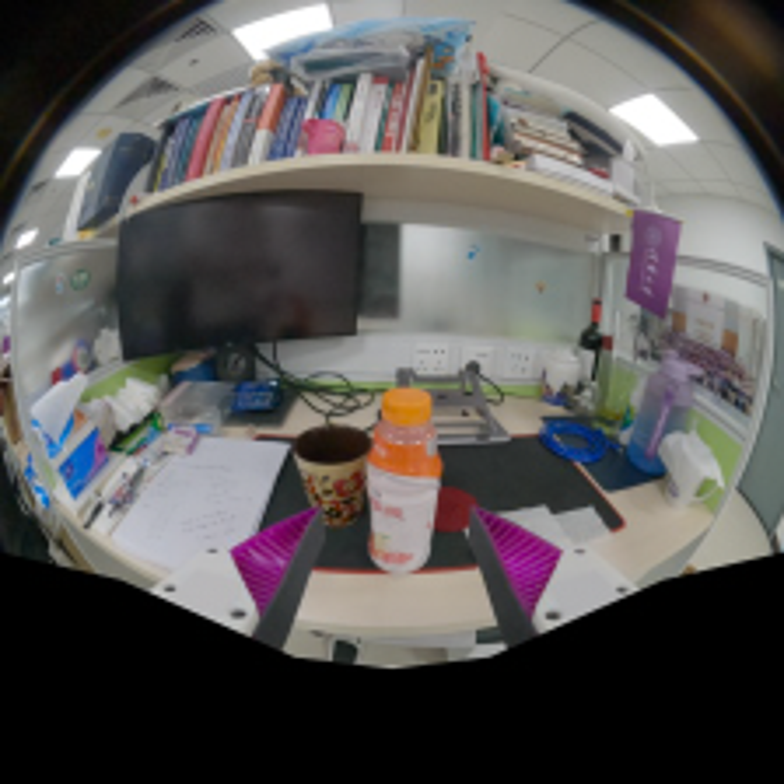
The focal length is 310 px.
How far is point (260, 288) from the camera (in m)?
0.553
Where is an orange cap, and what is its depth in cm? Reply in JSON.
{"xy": [397, 407], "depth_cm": 23.3}
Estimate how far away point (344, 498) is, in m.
0.324
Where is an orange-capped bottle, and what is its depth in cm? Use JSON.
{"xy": [404, 460], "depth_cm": 23.8}
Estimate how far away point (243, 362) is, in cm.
67.0
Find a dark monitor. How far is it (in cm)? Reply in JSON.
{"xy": [250, 267], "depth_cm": 52.9}
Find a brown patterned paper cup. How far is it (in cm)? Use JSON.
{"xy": [341, 467], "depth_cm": 29.9}
